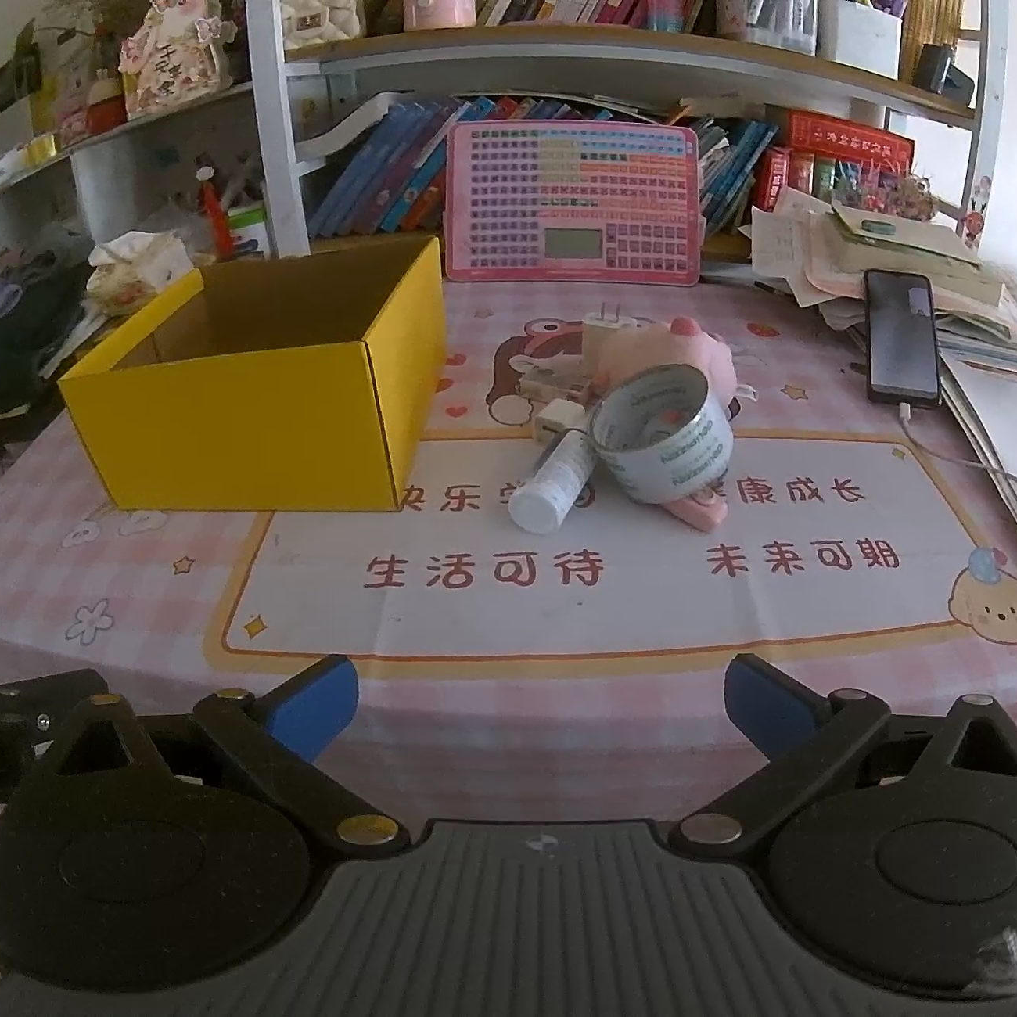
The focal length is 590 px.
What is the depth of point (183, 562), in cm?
33.0
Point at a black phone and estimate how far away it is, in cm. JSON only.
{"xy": [903, 337], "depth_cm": 46.9}
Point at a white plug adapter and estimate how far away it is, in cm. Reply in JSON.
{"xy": [605, 325], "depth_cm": 46.0}
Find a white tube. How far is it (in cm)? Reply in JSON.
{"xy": [555, 486], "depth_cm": 33.6}
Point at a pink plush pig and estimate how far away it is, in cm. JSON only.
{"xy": [695, 353], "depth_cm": 38.3}
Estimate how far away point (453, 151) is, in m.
0.623
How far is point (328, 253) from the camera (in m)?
0.443
